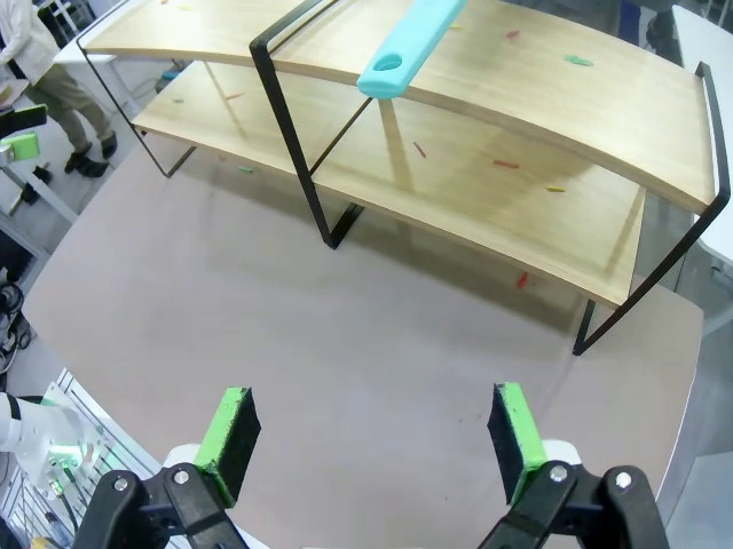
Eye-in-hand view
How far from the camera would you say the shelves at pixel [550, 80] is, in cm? About 28.6 cm
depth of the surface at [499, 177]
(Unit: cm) About 46.6 cm
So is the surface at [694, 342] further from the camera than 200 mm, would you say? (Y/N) Y
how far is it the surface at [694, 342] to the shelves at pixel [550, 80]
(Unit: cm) About 48.5 cm
